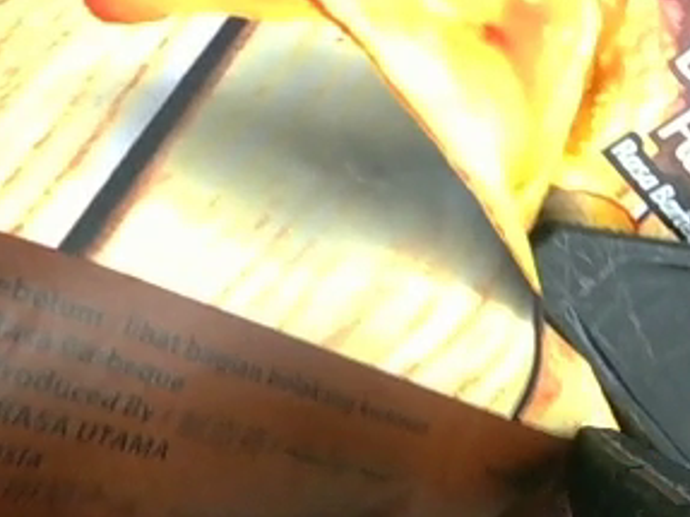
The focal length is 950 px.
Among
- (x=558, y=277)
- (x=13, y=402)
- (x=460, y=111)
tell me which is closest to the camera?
(x=13, y=402)

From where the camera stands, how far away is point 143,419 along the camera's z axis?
0.096 meters

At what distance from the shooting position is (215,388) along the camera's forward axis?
0.099 m

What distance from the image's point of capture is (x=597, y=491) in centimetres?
13.7

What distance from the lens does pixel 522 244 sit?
12.5 cm

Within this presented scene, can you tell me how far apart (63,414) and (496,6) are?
0.071 meters

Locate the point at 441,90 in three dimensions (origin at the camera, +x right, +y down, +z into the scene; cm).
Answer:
(1.1, -1.9, 11.2)

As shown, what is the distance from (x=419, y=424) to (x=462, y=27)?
0.048 m

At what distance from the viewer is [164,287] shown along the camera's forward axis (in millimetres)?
96

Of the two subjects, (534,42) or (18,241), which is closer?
(18,241)

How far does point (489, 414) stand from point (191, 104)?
54 millimetres

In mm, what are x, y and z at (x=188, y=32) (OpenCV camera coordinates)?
(-17, -24, 103)

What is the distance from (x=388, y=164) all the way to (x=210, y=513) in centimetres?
4.4

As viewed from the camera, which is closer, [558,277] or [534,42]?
[534,42]

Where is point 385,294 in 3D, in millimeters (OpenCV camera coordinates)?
(5, 4, 108)

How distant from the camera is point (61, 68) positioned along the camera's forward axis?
0.325 feet

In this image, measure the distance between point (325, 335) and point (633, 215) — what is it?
75 millimetres

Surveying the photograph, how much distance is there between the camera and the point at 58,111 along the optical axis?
0.097 m

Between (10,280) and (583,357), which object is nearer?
(10,280)

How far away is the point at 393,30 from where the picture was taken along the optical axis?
0.110 meters

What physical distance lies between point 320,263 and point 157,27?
0.031 meters

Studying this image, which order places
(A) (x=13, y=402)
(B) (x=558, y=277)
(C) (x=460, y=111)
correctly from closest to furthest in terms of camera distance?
(A) (x=13, y=402)
(C) (x=460, y=111)
(B) (x=558, y=277)

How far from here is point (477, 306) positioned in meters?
0.118
